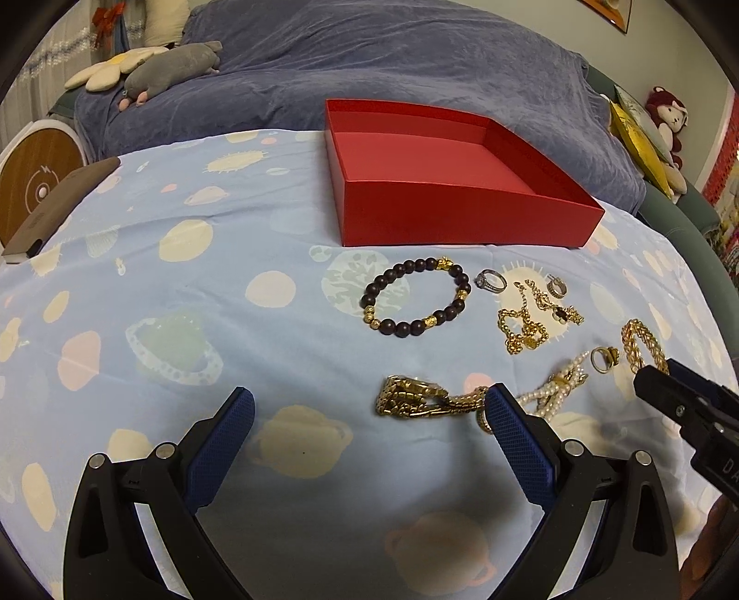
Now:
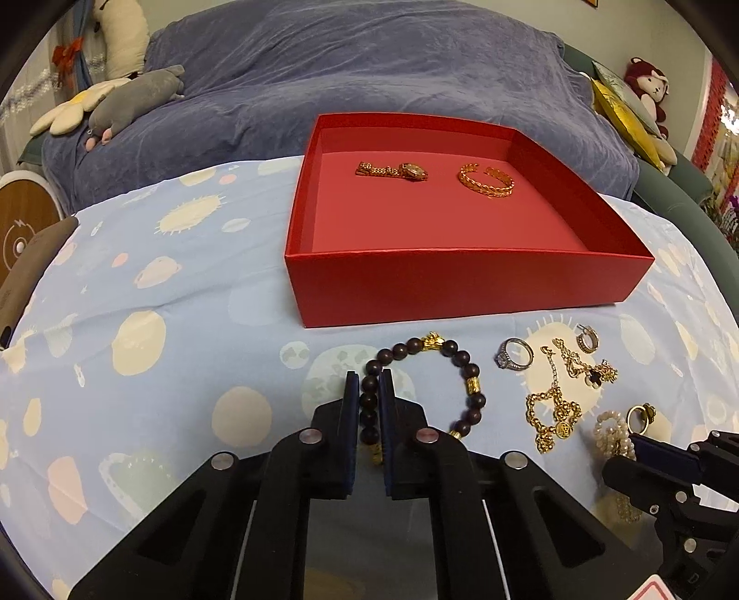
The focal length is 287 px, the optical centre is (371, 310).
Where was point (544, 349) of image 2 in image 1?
[517, 283]
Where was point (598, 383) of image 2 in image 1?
[565, 320]
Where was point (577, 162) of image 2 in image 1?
[585, 176]
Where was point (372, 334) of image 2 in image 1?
[381, 247]
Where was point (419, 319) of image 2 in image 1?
[418, 243]
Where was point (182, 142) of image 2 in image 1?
[216, 113]
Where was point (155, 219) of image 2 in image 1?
[203, 162]
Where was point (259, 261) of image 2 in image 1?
[297, 195]
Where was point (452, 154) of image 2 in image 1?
[461, 146]
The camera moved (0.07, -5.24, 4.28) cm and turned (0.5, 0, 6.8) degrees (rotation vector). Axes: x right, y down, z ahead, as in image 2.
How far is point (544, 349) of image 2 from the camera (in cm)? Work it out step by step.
Same point in image 1: (517, 283)
Lens distortion: too large to triangulate
Depth by eye ≈ 14.4 cm
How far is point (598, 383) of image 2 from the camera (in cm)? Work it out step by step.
Same point in image 1: (565, 320)
Lens distortion: too large to triangulate
Depth by eye ≈ 12.9 cm
